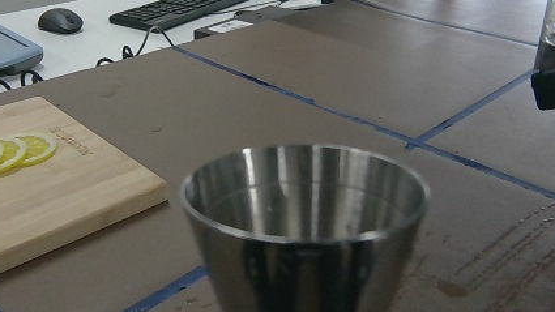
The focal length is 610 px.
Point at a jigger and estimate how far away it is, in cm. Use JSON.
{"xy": [303, 229], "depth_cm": 14.3}
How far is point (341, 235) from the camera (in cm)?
14.1
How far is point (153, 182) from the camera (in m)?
0.495
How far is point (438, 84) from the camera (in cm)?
74.7
